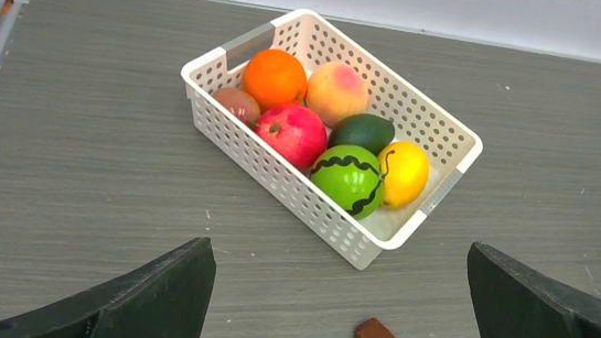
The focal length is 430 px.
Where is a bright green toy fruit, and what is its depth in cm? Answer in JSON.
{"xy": [347, 171], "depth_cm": 43.4}
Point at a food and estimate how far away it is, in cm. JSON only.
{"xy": [337, 93], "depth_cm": 52.0}
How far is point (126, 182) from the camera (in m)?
0.46
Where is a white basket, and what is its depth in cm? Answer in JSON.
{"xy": [300, 32], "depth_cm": 57.3}
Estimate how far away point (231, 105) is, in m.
0.48
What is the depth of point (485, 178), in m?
0.60
